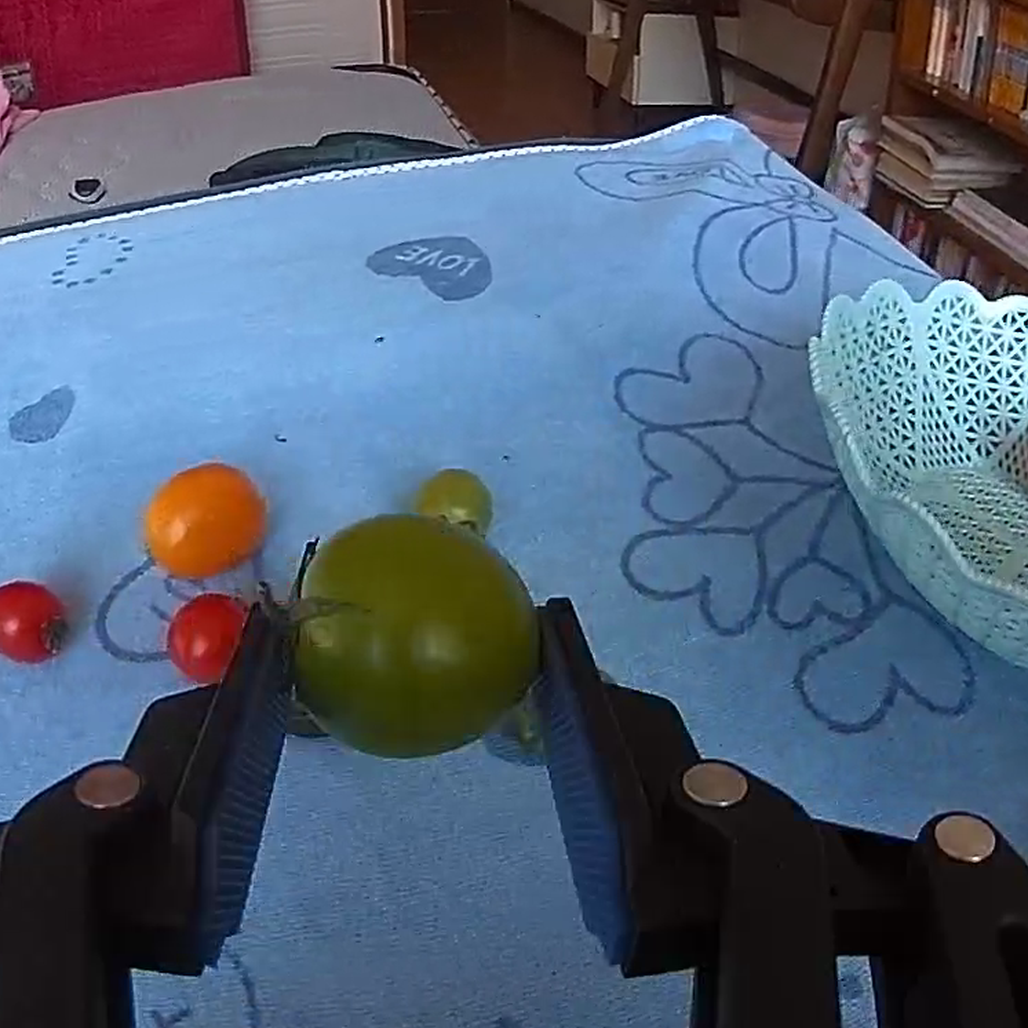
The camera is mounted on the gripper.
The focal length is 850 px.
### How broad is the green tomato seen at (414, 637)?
about 3.2 cm

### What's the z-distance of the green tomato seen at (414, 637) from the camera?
about 10.2 cm

